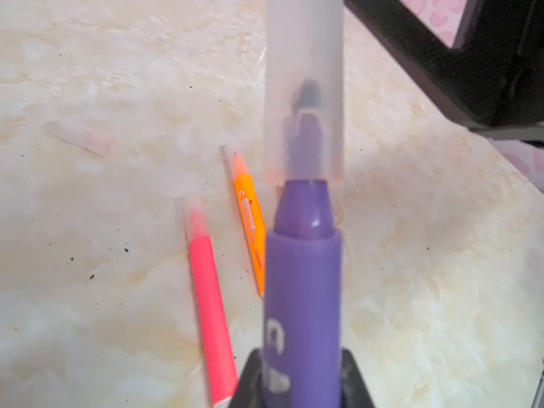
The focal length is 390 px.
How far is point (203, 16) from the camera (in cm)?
48.8
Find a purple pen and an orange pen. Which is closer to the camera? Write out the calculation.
Purple pen: at (291, 375), depth ≈ 6.5 cm
Orange pen: at (240, 177), depth ≈ 31.9 cm
Depths: 6.5 < 31.9
Closer to the camera: purple pen
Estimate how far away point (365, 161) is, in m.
0.439
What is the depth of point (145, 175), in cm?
29.0
